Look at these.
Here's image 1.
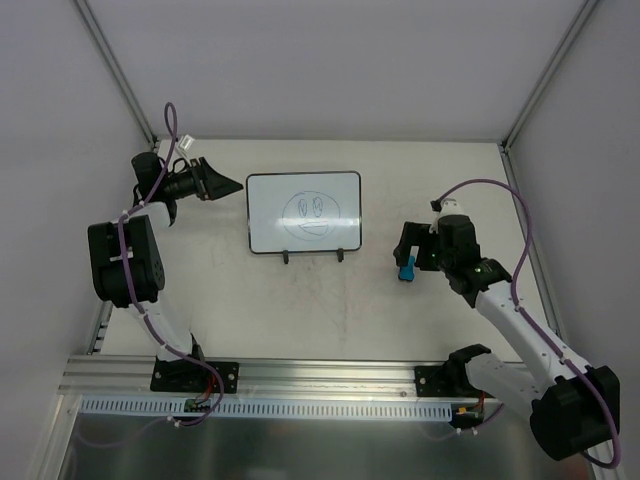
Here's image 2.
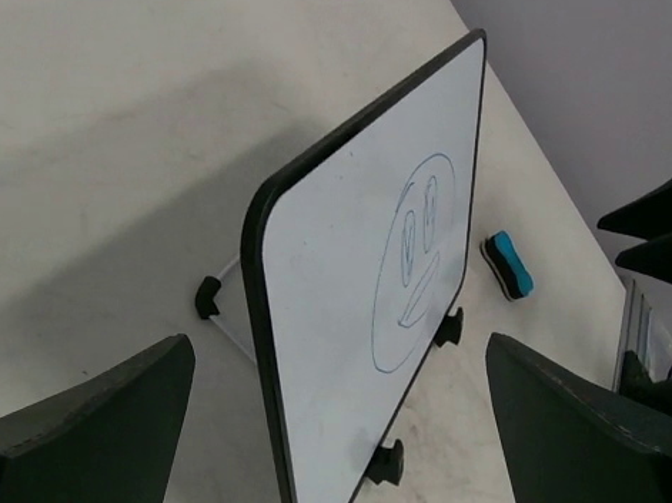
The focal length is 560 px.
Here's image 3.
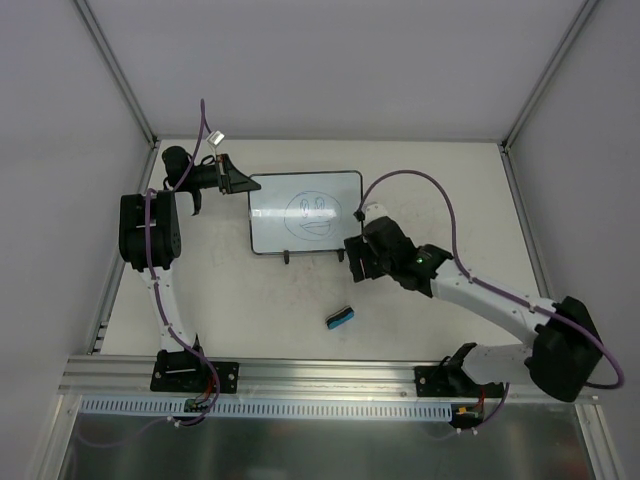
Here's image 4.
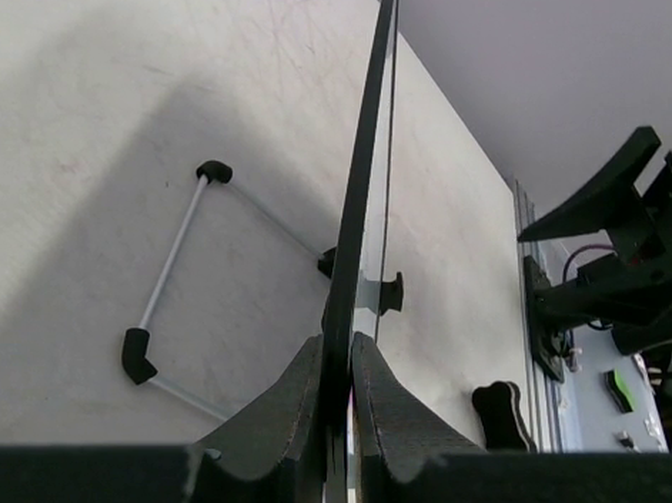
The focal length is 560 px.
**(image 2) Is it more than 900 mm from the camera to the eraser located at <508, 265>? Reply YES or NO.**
NO

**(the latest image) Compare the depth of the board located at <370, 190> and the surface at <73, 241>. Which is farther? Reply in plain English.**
Given the board located at <370, 190> and the surface at <73, 241>, the farther one from the lens is the surface at <73, 241>.

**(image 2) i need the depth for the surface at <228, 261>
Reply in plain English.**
The surface at <228, 261> sits 351 mm from the camera.

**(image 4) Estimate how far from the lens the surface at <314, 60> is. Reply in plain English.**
Measured from the camera, the surface at <314, 60> is 539 mm away.

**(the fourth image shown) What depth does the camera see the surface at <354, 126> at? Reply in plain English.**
The scene depth at the surface at <354, 126> is 543 mm.

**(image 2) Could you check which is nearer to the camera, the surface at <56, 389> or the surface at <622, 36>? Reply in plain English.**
When the surface at <56, 389> and the surface at <622, 36> are compared by distance to the camera, the closer is the surface at <56, 389>.

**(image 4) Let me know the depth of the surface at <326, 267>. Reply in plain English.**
The surface at <326, 267> appears at a camera distance of 403 mm.

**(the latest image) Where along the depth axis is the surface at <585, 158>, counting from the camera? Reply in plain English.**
The surface at <585, 158> sits 938 mm from the camera.

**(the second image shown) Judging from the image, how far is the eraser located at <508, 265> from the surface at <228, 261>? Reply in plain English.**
Measured in 3D, the distance from the eraser located at <508, 265> to the surface at <228, 261> is 337 mm.

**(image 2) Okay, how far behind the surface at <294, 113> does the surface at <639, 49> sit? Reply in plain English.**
Compared with the surface at <294, 113>, the surface at <639, 49> is farther from the lens by 337 mm.

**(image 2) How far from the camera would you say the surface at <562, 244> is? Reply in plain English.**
The range from the camera to the surface at <562, 244> is 764 mm.

